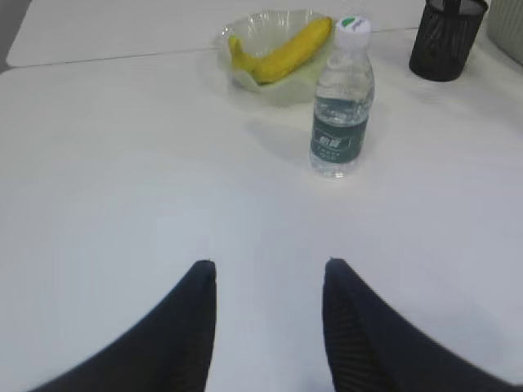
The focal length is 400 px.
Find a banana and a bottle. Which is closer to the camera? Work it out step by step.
Banana: pixel (273, 67), depth: about 58.4 cm
Bottle: pixel (344, 98), depth: about 39.3 cm
Depths: 39.3 < 58.4
Closer to the camera: bottle
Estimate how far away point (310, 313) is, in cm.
36.2
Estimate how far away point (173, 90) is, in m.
0.599
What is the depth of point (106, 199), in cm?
45.3
